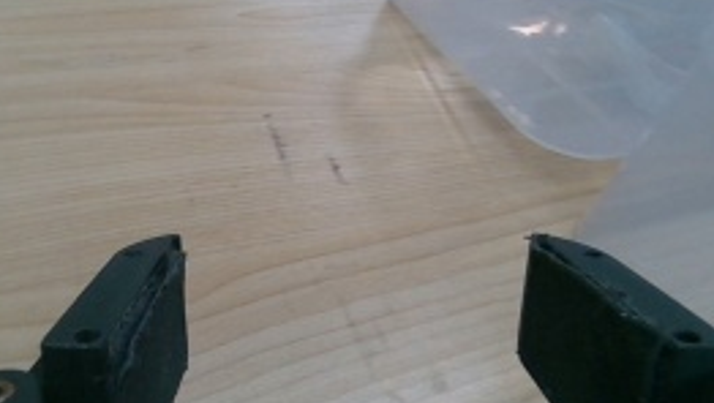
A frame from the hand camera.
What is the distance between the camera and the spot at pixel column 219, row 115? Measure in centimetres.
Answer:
26.4
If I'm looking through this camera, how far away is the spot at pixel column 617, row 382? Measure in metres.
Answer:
0.081
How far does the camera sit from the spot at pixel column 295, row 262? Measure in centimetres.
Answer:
21.9
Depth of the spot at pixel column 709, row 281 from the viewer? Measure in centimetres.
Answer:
20.2
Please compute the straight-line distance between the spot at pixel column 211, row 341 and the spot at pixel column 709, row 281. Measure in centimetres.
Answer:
16.3
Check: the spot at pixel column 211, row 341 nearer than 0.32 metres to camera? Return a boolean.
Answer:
true
